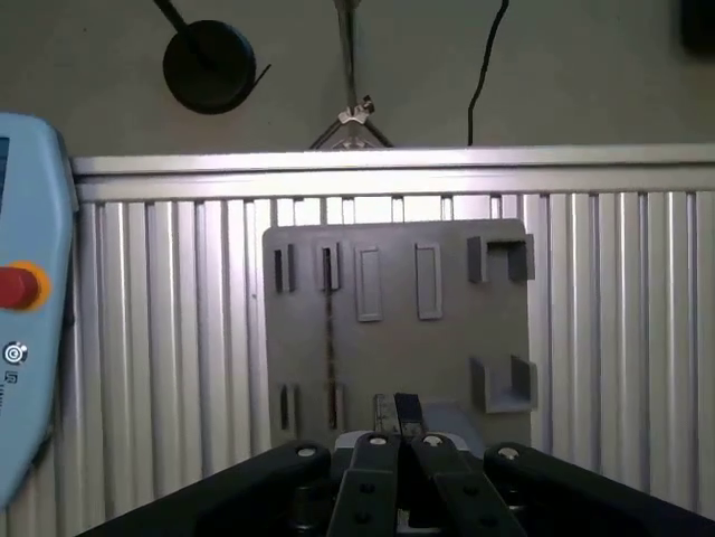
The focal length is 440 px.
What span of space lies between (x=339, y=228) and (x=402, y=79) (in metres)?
0.93

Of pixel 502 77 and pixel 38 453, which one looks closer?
pixel 38 453

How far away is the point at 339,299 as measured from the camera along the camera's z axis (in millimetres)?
345

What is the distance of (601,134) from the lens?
3.750 feet

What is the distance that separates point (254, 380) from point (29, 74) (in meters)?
1.30

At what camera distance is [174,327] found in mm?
353

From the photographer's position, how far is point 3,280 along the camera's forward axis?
11.79 inches

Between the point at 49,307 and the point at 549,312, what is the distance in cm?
38.3

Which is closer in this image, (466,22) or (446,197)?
(446,197)

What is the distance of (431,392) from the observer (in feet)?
1.14

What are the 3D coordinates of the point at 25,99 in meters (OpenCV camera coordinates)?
(-0.900, -0.470, 1.180)

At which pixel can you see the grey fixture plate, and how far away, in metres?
(448, 347), 0.347 metres

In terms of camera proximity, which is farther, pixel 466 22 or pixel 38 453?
pixel 466 22

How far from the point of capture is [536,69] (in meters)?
1.14

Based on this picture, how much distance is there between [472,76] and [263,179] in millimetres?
969

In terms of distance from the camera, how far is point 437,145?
114.3cm

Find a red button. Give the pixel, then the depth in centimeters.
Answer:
[18, 284], 30.1 centimeters

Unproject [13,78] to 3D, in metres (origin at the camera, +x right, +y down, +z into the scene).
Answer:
(-0.928, -0.523, 1.178)

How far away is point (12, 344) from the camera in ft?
1.04
